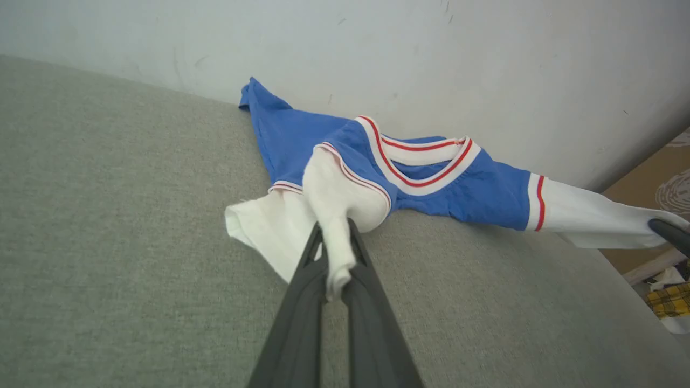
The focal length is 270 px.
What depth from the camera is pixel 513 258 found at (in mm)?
318

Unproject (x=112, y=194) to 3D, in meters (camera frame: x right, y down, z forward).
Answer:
(-0.163, 0.004, 0.186)

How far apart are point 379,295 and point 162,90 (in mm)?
362

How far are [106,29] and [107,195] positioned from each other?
0.356 metres

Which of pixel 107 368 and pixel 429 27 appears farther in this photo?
pixel 429 27

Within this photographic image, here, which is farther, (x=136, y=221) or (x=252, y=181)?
(x=252, y=181)

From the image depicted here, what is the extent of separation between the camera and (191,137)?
263 mm

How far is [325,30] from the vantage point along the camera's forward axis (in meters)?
0.432

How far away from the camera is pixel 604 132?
75.3cm

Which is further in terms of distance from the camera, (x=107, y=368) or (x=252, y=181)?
(x=252, y=181)

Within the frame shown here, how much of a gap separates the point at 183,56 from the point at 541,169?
969 millimetres

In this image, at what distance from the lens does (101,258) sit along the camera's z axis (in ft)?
0.504

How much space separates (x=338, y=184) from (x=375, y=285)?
0.302ft

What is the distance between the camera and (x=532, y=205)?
281 millimetres

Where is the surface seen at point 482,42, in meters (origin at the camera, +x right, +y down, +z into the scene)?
(0.262, -0.275, 0.492)

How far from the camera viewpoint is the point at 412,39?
46.5 centimetres

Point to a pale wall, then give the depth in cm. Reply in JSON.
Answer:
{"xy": [377, 42], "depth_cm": 46.1}

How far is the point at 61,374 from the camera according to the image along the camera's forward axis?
11.5cm
